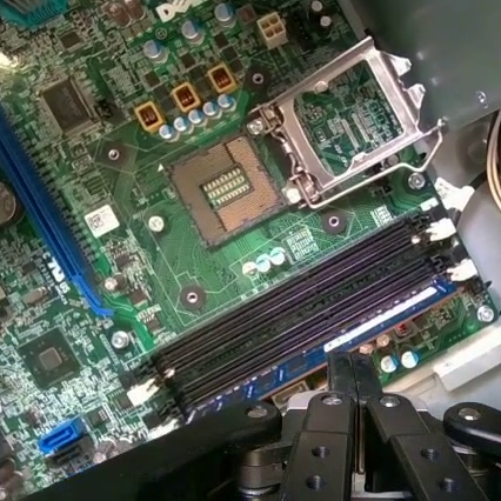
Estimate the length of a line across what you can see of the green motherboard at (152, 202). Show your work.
True size: about 16.5 cm
Opposite edges: (12, 23), (235, 308)
Apparent size = sqrt((235 - 12)^2 + (308 - 23)^2) = 362 px
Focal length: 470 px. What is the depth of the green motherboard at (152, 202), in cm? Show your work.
Depth = focal length * true size / apparent size = 470 * 16.5 / 362 = 21.4 cm
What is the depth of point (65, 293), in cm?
21.5
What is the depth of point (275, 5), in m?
0.214
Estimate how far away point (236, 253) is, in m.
0.218
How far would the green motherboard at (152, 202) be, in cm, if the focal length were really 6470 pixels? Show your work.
Depth = focal length * true size / apparent size = 6470 * 16.5 / 362 = 294.9 cm
